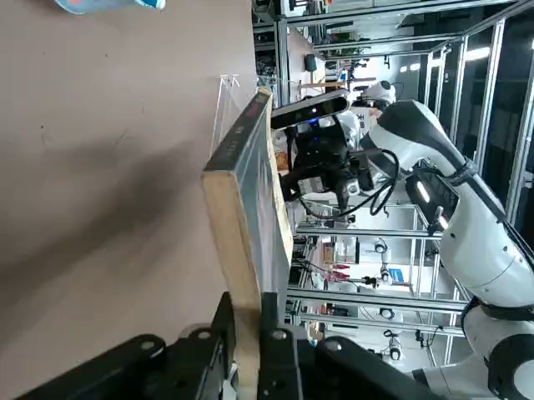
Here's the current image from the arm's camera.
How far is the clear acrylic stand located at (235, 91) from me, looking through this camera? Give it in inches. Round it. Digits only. 37
